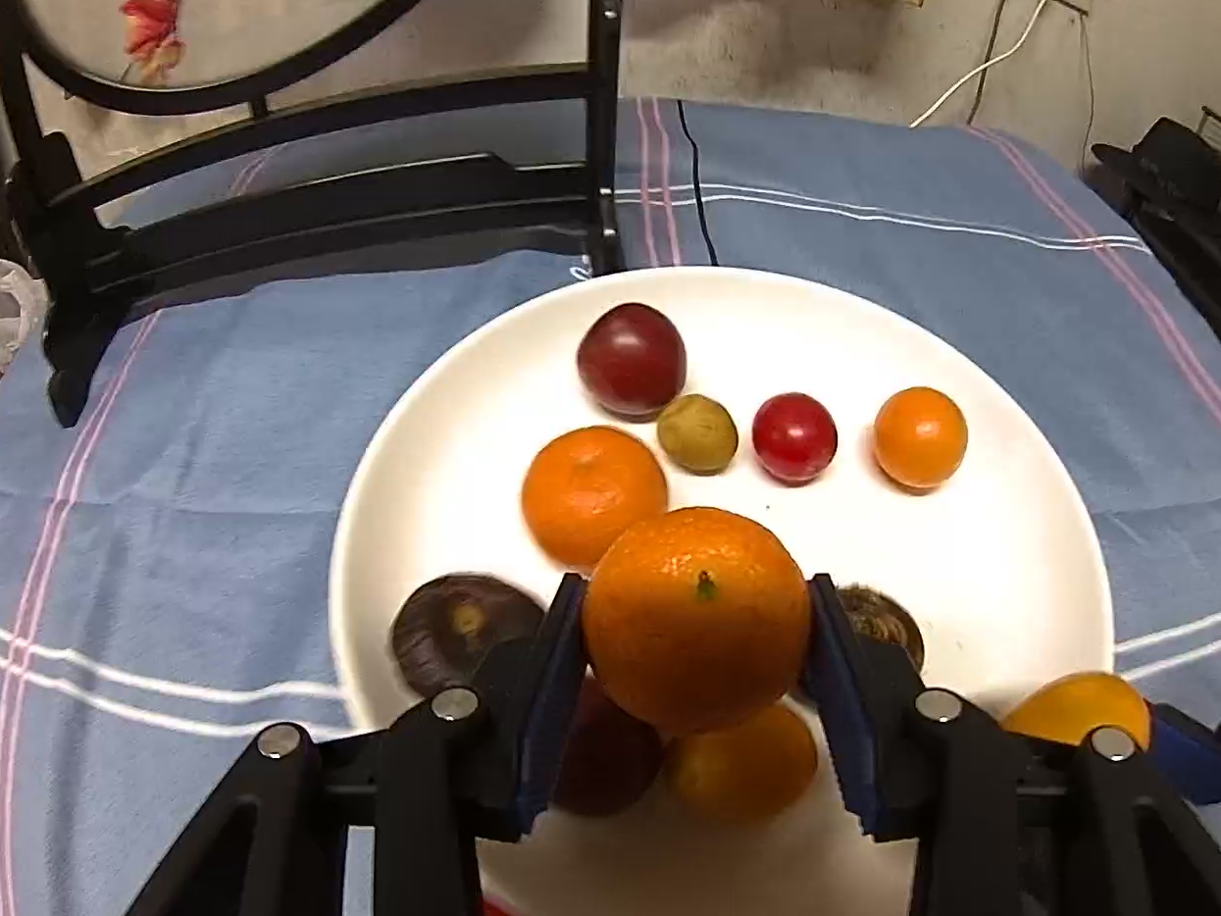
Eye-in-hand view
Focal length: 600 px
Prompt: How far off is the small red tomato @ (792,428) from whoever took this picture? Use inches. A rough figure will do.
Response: 8in.

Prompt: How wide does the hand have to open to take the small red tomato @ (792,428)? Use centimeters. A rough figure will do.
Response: 3cm.

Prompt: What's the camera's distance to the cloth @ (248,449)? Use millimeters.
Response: 211mm.

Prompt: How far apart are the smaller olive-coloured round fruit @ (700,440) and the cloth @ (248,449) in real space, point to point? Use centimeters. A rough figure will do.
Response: 20cm.

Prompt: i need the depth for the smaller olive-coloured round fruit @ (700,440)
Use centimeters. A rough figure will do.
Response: 21cm.

